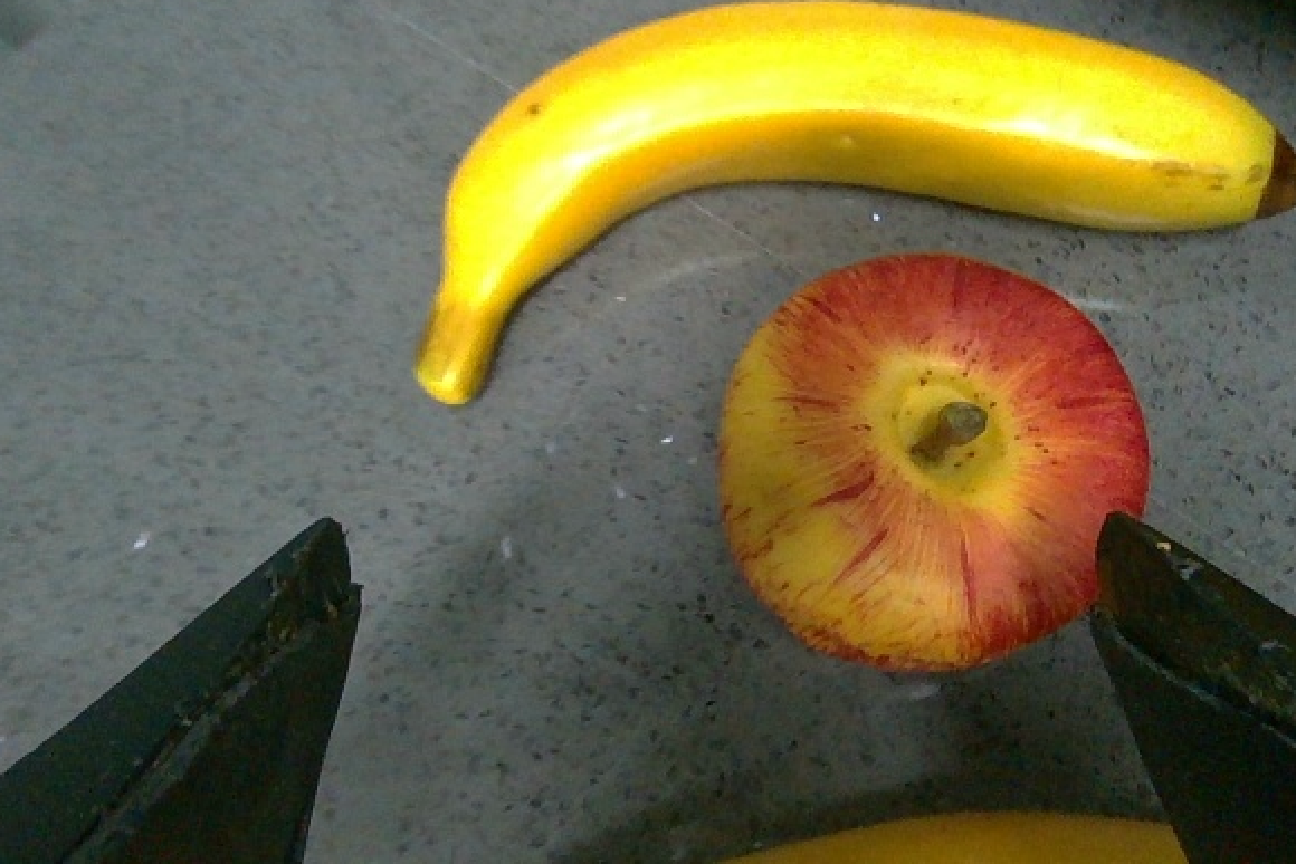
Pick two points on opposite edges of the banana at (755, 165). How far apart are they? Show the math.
Actual span: about 16.3 cm
Edge pixels: (444, 237), (1182, 67)
Apparent span = sqrt((1182 - 444)^2 + (237 - 67)^2) = 757 px
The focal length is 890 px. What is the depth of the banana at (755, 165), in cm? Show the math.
Distance = focal length * actual span / apparent span = 890 * 16.3 / 757 = 19.2 cm
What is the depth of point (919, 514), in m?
0.128
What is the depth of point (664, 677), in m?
0.181
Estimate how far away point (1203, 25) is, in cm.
22.1
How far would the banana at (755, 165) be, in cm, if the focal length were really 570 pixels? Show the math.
Distance = focal length * actual span / apparent span = 570 * 16.3 / 757 = 12.3 cm
